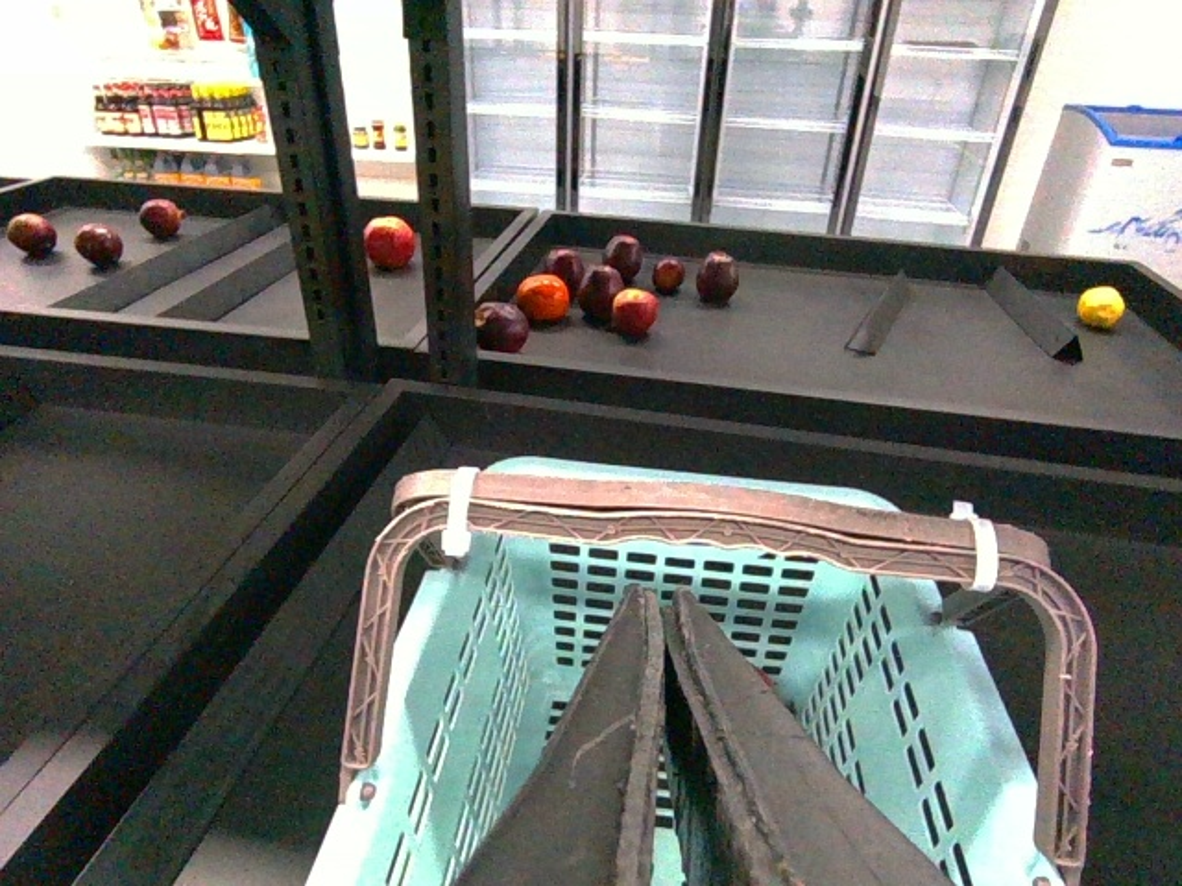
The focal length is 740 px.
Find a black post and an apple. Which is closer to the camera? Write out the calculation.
Black post: pixel (449, 351), depth ≈ 88.3 cm
Apple: pixel (634, 309), depth ≈ 121.0 cm
Comparison: 88.3 < 121.0
Closer: black post
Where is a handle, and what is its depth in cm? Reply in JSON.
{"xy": [584, 512], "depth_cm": 30.0}
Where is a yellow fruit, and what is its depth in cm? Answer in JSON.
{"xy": [1101, 305], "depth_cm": 130.8}
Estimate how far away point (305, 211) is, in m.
0.816
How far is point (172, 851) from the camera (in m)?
0.472
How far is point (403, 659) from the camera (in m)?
0.350
